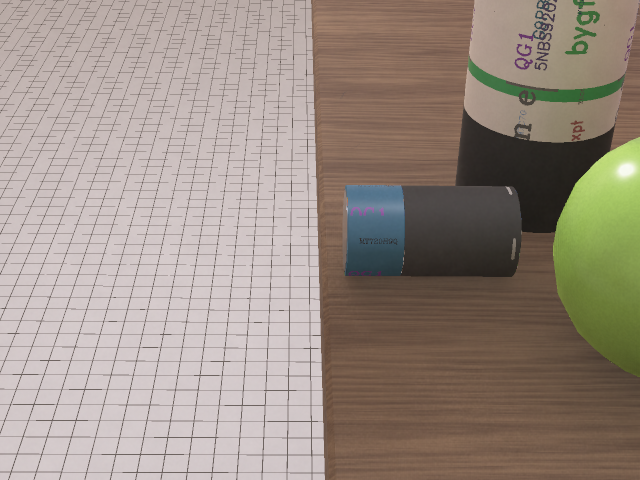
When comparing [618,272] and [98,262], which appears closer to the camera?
[618,272]

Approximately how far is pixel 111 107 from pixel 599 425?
8.008 feet

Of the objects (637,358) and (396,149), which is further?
(396,149)

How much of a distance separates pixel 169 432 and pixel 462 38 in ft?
3.743

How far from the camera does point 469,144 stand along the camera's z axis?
0.393 meters

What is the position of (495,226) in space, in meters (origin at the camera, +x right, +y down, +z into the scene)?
(0.061, -0.005, 0.343)

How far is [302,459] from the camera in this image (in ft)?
5.042

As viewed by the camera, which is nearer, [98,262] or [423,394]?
[423,394]

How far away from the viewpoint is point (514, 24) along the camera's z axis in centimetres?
35.3

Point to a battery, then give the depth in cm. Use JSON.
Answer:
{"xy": [431, 231], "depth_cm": 34.3}

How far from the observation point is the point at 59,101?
8.674 ft

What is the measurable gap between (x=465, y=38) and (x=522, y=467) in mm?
344

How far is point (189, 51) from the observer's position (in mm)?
2967

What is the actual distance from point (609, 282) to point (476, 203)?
73 mm

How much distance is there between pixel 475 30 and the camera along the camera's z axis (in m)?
0.374

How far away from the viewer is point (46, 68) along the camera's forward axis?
9.296 ft

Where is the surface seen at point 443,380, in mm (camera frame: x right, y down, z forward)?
(39, 45, 314)

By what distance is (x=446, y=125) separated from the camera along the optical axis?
473 millimetres
